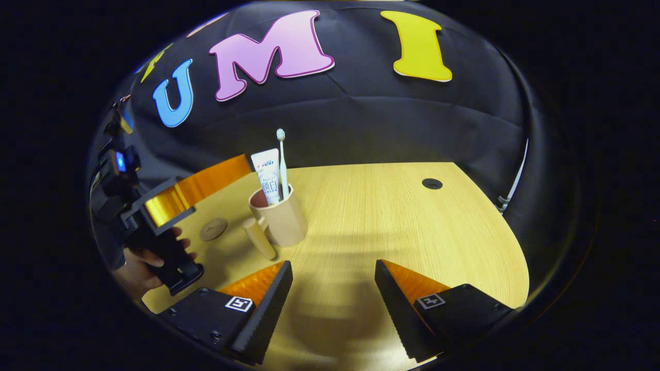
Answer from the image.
**Question:** Give me the range from the camera to the toothpaste at (268, 178). In cm, please.
**Answer:** It's 25.0 cm away.

**Question:** I'd like the distance from the camera to pixel (238, 303). In cm, please.
**Answer:** Roughly 6.1 cm from the viewpoint.

**Question:** Compute the norm of the vector from pixel (316, 272) to the round brown coaster at (213, 229). In cm, please.
**Answer:** Roughly 30.4 cm in a straight line.

**Question:** the depth at the round brown coaster at (213, 229), in cm?
**Answer:** The depth is 33.5 cm.

**Question:** Can you tell me which is farther away, pixel (363, 138) or the cup at (281, 219)?
**Answer:** It would be pixel (363, 138).

**Question:** What is the Euclidean distance between pixel (268, 277) and pixel (301, 232), in cm?
**Answer:** The distance is about 16.6 cm.

**Question:** For this image, is pixel (268, 277) less than 25 cm away from the camera?
**Answer:** yes

